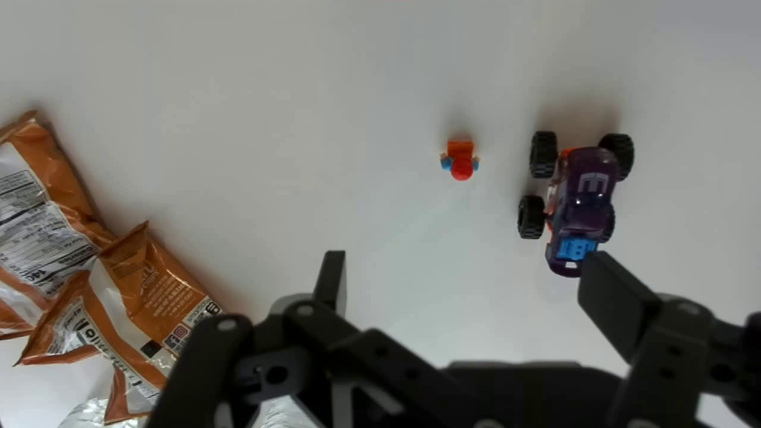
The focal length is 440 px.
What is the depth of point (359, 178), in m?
0.29
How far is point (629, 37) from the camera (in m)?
0.24
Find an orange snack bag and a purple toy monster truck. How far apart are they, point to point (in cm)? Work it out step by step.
Orange snack bag: at (54, 236), depth ≈ 30.0 cm
Purple toy monster truck: at (577, 214), depth ≈ 23.6 cm
Offset in the image plane ≈ 33.2 cm
Depth offset = 30.0 - 23.6 = 6.4 cm
Distance = √(offset in the image plane² + depth offset²) = √(33.2² + 6.4²) = 33.8 cm
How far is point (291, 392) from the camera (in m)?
0.12
